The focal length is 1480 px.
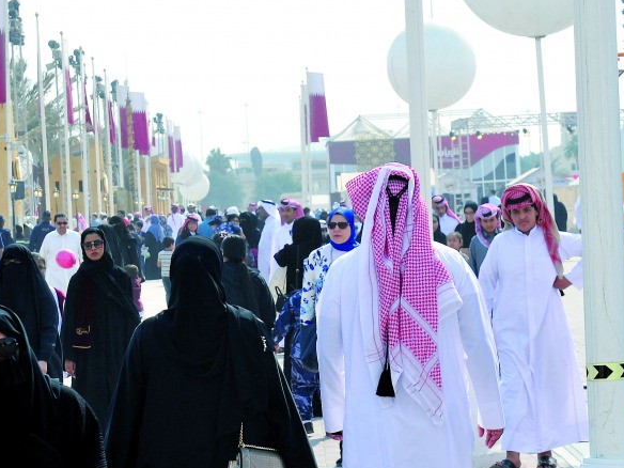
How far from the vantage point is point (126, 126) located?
76.6 meters

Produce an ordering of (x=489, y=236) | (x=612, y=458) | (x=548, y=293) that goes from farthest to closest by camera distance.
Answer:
(x=489, y=236) → (x=548, y=293) → (x=612, y=458)

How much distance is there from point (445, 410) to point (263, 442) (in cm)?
78

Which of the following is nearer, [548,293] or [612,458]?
[612,458]

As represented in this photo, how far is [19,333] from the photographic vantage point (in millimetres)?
4530

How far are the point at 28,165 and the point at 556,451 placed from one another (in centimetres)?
5179

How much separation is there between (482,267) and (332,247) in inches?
41.9

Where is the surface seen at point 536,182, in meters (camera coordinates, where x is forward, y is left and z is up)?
(78.75, -11.97, 2.75)

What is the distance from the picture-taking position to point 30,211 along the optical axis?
6220 centimetres

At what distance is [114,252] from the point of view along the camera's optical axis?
2691cm

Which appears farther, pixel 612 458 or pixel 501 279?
pixel 501 279

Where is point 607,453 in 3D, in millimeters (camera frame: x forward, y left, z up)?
(5074, -1017, -756)

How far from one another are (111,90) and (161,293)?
30190 mm

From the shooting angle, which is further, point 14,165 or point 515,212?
point 14,165

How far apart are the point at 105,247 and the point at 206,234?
14.0 m

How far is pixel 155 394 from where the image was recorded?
5242 millimetres

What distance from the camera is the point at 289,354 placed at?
39.3 feet

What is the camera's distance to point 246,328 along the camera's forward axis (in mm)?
5347

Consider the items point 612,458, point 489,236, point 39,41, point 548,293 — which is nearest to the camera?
point 612,458

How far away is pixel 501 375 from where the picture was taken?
9.90 metres

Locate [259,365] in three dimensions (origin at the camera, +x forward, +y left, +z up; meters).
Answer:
(5.27, 0.19, -0.47)

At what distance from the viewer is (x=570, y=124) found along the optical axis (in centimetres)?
6108

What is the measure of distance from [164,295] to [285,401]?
25500mm
